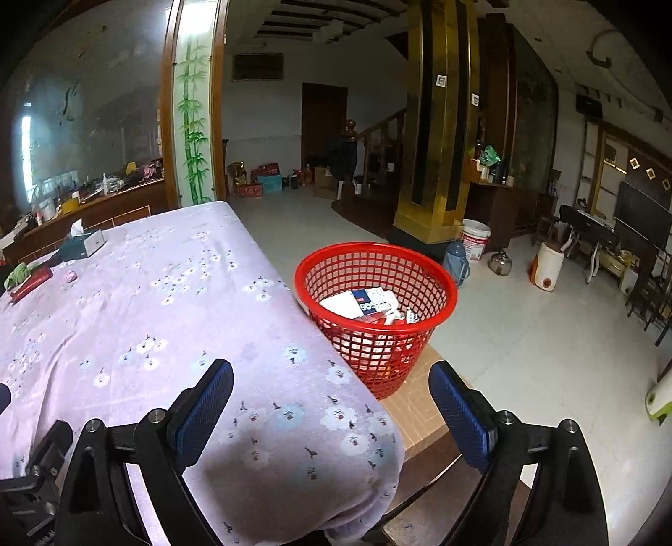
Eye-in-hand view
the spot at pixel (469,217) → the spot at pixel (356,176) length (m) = 1.68
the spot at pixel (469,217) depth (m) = 2.17
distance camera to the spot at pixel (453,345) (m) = 1.28
